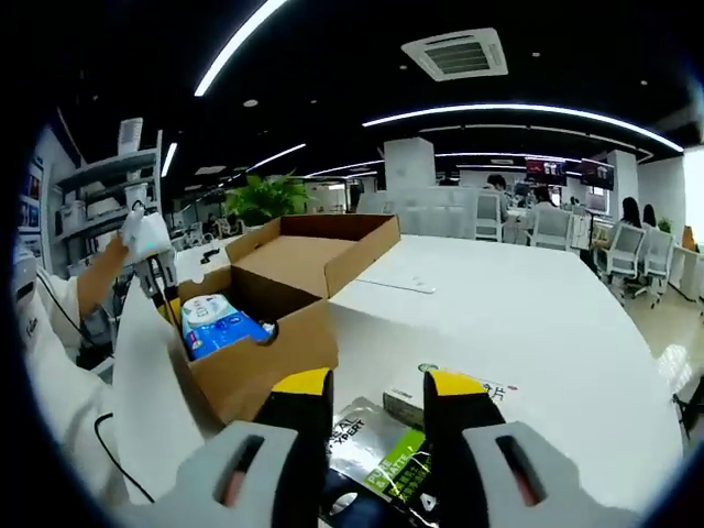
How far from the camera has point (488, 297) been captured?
40.6 cm

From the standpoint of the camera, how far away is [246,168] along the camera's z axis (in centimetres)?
475.3

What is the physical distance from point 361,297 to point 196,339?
31.3cm

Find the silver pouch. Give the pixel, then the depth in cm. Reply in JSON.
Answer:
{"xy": [380, 457], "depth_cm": 13.7}

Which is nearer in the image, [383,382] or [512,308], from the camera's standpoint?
[383,382]

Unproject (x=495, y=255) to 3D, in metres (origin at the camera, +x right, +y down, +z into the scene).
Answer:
(0.418, -0.042, 0.689)

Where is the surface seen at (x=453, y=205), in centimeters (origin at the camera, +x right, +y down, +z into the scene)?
(40.5, -30.6, 103.7)

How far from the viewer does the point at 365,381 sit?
23.4 centimetres

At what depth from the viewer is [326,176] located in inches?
194.69

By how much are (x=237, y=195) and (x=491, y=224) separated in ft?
7.791

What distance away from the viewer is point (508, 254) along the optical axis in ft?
2.285

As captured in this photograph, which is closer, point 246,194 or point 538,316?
point 538,316

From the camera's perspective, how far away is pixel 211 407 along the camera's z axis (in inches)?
5.14

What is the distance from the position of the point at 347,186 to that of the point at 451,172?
2500mm

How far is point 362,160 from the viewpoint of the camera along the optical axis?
4896 mm

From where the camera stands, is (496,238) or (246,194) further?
(496,238)

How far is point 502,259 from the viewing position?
645 millimetres

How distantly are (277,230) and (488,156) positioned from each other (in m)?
5.597
